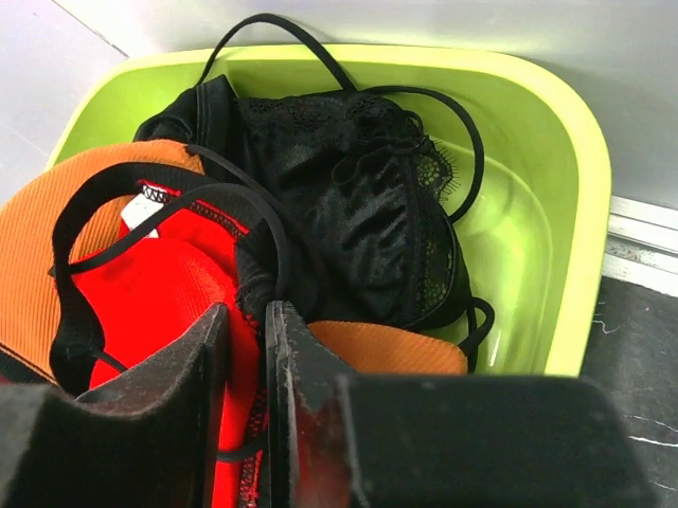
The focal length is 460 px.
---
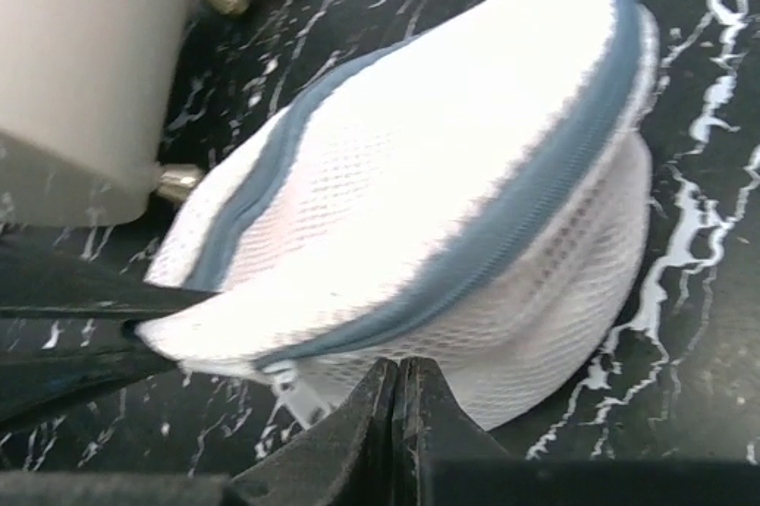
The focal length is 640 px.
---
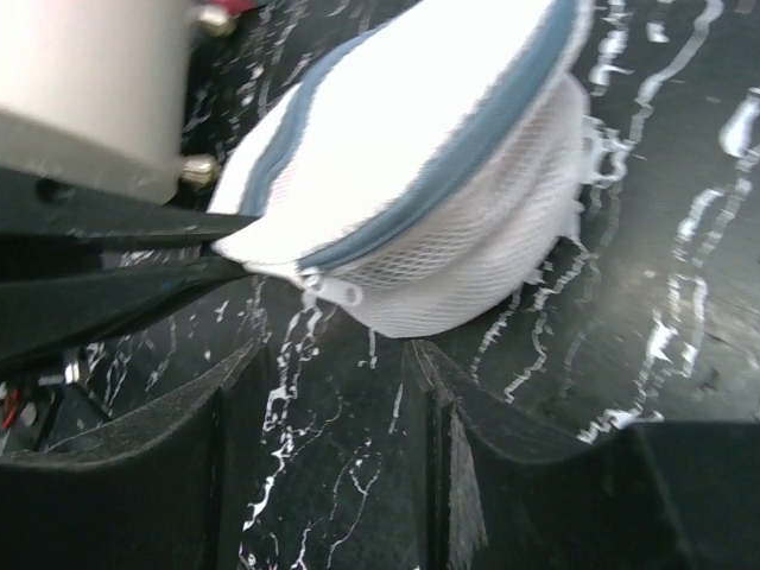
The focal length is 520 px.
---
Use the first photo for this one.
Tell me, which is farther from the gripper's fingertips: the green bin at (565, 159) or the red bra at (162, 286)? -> The green bin
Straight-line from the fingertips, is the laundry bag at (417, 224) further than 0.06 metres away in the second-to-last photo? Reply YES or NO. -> NO
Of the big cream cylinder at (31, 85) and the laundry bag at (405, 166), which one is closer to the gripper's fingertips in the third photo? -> The laundry bag
